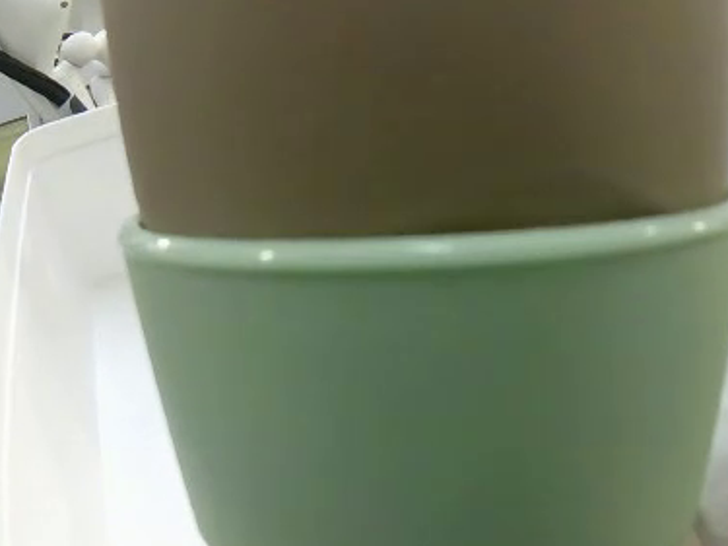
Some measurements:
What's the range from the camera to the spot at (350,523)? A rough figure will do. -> 6 centimetres
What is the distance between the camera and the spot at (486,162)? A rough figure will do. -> 5 centimetres
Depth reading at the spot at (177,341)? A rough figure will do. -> 7 centimetres
